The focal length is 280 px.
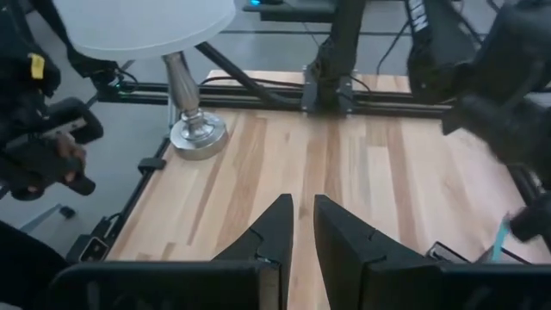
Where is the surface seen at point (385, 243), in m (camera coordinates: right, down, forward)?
(0.027, 0.021, 0.068)

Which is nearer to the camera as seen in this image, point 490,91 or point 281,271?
point 281,271

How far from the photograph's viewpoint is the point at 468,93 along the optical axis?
11.41 inches

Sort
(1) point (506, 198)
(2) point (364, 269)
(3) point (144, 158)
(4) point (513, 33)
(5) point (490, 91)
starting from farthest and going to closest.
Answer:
1. (3) point (144, 158)
2. (1) point (506, 198)
3. (5) point (490, 91)
4. (4) point (513, 33)
5. (2) point (364, 269)

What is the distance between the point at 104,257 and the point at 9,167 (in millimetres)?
219

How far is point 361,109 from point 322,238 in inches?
25.43

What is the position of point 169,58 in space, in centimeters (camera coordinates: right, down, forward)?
(-18.9, -17.4, 49.0)

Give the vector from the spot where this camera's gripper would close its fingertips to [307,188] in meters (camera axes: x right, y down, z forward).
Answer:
(0.052, 0.044, 0.446)

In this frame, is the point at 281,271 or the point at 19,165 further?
the point at 19,165

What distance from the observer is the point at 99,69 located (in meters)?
0.726

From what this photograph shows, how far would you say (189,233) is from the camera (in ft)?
1.649

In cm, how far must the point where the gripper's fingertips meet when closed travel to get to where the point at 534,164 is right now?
27.5

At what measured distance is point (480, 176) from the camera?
0.548 m

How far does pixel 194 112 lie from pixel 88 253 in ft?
1.033

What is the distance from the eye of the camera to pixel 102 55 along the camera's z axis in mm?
371

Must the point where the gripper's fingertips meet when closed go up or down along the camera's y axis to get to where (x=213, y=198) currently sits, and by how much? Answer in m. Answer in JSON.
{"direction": "down", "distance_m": 0.064}

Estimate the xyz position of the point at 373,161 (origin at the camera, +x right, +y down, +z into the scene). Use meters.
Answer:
(0.205, 0.010, 0.591)

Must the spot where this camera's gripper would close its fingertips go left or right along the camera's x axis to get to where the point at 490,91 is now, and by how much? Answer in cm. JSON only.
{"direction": "right", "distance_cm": 19.8}

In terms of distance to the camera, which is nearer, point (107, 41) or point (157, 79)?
point (107, 41)

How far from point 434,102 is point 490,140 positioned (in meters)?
0.078

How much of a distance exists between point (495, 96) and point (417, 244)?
0.936 ft

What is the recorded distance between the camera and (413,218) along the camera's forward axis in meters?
0.496

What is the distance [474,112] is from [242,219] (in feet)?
1.276

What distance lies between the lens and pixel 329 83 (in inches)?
25.90

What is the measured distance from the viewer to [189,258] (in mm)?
470

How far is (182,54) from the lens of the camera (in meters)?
0.506

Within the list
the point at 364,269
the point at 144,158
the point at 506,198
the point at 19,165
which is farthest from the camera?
the point at 144,158
